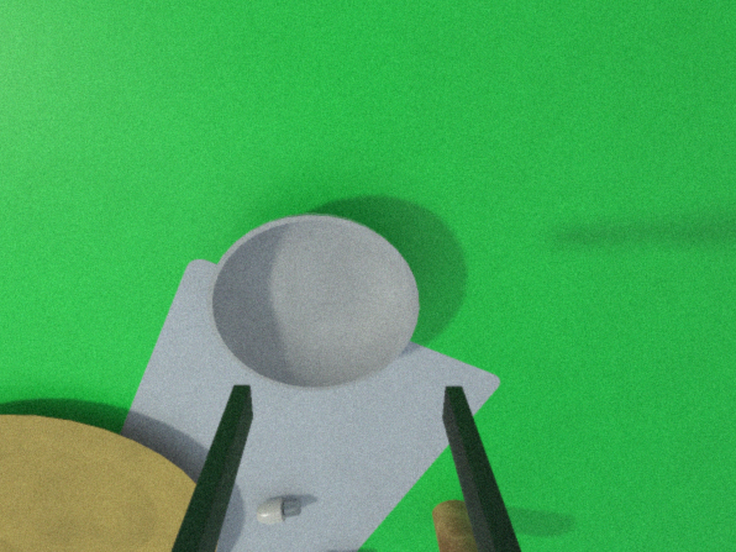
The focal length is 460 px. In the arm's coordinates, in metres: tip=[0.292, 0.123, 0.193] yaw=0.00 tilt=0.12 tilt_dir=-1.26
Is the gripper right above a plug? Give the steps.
Plug: pixel (278, 510)
Where the gripper would land: (340, 233)
Offset right in the image ≈ -0.051 m
Offset up in the image ≈ -0.243 m
Image right, in the arm's axes = (cos(yaw), sin(yaw)) = (cos(0.00), sin(0.00)) = (1.000, 0.000)
Image up, in the arm's axes = (-sin(yaw), cos(yaw)) = (0.000, 1.000)
Move = offset right × image right + offset up × image up = -0.051 × (1.000, 0.000) + (-0.243) × (0.000, 1.000) = (-0.051, -0.243) m
Target = tip + move = (0.292, 0.123) + (-0.051, -0.243) = (0.241, -0.120) m
Length of the move = √((-0.051)² + (-0.243)²) = 0.248 m
Lined up (within 0.02 m)? 0.248 ≥ 0.02, so no
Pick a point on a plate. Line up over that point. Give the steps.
Plate: pixel (31, 489)
Where the gripper would land: (340, 233)
Offset right in the image ≈ -0.242 m
Offset up in the image ≈ -0.220 m
Image right, in the arm's axes = (cos(yaw), sin(yaw)) = (cos(0.00), sin(0.00)) = (1.000, 0.000)
Image up, in the arm's axes = (-sin(yaw), cos(yaw)) = (0.000, 1.000)
Move = offset right × image right + offset up × image up = -0.242 × (1.000, 0.000) + (-0.220) × (0.000, 1.000) = (-0.242, -0.220) m
Target = tip + move = (0.292, 0.123) + (-0.242, -0.220) = (0.050, -0.097) m
Length of the move = √((-0.242)² + (-0.220)²) = 0.327 m
Lined up before moving (within 0.02 m)? 0.327 ≥ 0.02, so no
